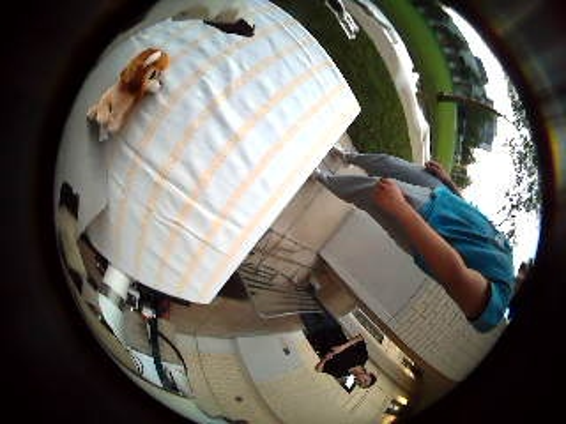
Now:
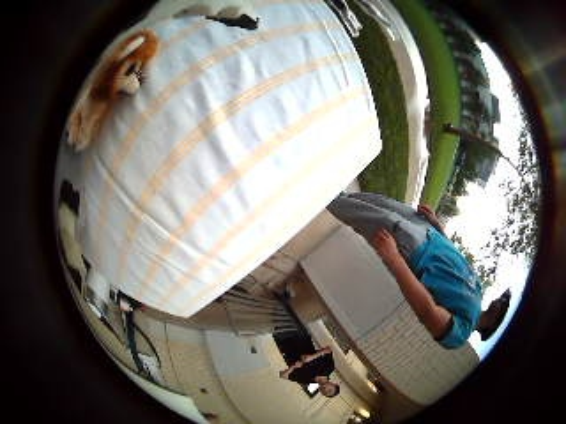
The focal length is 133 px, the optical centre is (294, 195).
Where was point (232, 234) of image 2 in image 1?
[240, 191]
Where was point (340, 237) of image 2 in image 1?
[354, 223]
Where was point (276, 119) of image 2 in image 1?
[261, 95]
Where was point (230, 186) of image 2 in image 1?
[234, 147]
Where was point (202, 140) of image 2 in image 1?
[210, 115]
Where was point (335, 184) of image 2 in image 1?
[322, 142]
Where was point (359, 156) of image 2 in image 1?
[339, 116]
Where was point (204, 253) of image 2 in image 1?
[218, 214]
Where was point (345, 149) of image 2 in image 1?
[323, 111]
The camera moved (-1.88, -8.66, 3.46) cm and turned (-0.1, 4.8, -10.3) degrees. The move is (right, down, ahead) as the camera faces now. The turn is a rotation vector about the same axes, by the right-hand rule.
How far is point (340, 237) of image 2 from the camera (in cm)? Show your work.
Same point in image 1: (354, 223)
Lens distortion: small
Without the rotation = (354, 223) rotated by (0.1, -4.8, 10.3) degrees = (335, 231)
Shift in y = 231 − 237 = -6 px, too small to triangulate
Depth ≈ 160.7 cm
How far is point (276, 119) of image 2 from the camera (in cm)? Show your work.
Same point in image 1: (261, 95)
Lens distortion: too large to triangulate
Depth ≈ 14.9 cm
